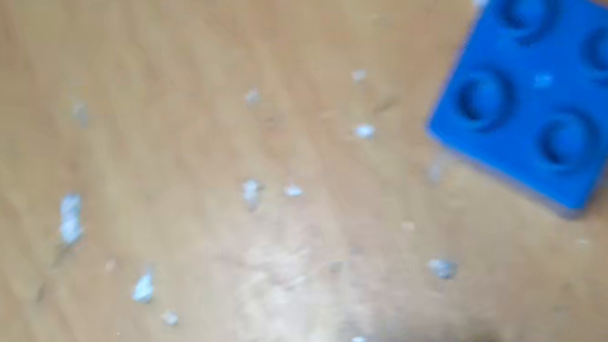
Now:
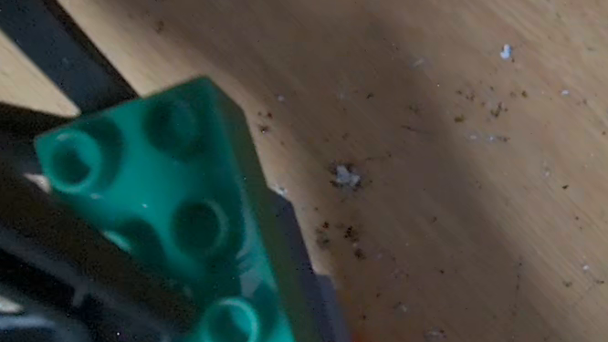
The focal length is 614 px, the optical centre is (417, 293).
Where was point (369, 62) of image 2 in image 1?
out of view
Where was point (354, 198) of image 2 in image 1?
out of view
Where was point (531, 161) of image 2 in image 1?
out of view
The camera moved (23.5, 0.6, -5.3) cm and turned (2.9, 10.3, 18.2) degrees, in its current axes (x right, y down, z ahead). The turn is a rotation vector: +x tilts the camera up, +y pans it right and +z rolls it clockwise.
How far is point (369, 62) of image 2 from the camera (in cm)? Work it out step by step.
In image 1: out of view, so can't triangulate
Estimated depth ≈ 17.8 cm
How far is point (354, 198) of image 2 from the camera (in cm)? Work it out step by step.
In image 1: out of view, so can't triangulate
Estimated depth ≈ 17.7 cm
